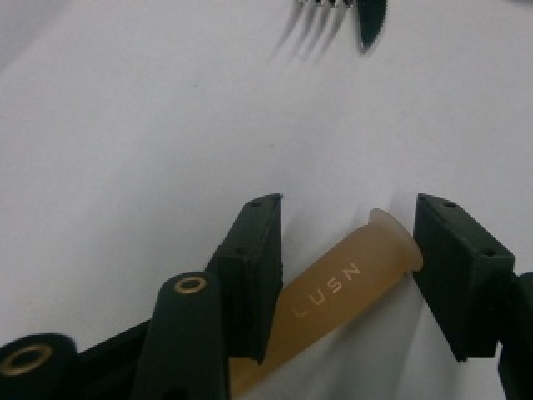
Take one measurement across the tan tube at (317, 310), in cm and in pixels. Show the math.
True size: about 1.4 cm
Edges: (294, 280), (332, 329)
Size in pixels = sqrt((332 - 294)^2 + (329 - 280)^2) = 62 px
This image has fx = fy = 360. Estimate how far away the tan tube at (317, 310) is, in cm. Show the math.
Distance from the camera = focal length * true size / size in pixels = 360 * 1.4 / 62 = 8.1 cm
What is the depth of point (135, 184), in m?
0.120
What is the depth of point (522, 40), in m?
0.154
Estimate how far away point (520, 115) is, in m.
0.138
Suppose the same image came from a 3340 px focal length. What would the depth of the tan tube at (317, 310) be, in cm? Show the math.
Distance from the camera = focal length * true size / size in pixels = 3340 * 1.4 / 62 = 75.4 cm
